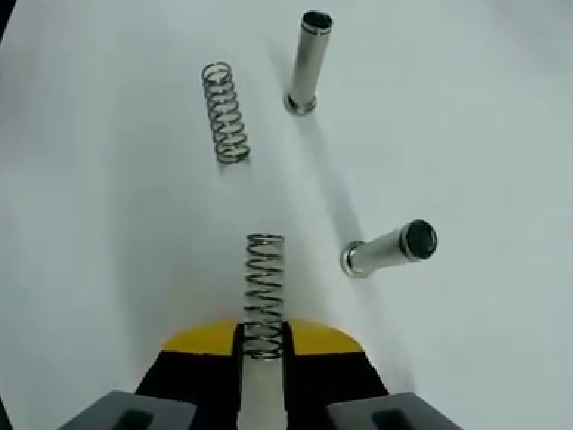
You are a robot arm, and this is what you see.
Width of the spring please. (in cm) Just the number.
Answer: 1.6
